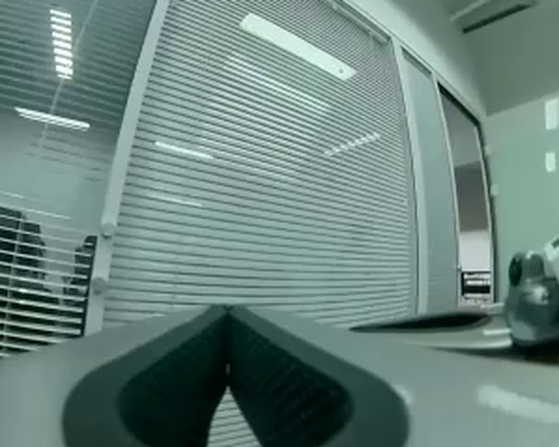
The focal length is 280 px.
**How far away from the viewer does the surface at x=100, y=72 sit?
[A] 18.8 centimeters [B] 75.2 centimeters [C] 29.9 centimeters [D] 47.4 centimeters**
D

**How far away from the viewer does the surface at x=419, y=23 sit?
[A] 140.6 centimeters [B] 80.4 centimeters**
A

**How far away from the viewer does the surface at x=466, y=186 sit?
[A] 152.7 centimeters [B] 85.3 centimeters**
A

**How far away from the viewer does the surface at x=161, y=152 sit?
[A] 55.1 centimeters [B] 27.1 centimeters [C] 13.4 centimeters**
A

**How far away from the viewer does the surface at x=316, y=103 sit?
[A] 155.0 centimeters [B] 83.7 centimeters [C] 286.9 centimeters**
B

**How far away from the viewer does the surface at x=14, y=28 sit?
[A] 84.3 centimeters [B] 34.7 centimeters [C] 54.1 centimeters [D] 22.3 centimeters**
B

